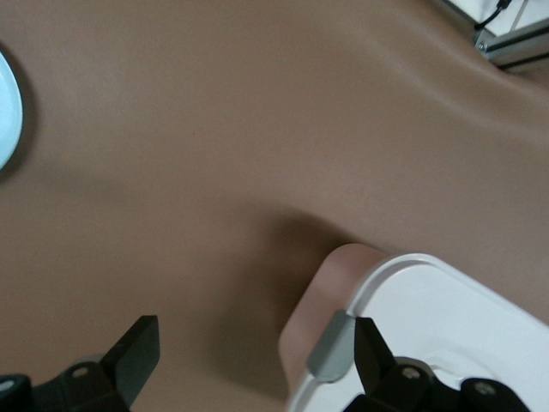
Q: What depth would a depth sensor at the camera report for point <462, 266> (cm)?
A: about 51.6 centimeters
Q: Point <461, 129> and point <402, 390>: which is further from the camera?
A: point <461, 129>
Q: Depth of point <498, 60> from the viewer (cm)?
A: about 44.6 centimeters
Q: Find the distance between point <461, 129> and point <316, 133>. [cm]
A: about 22.2 centimeters
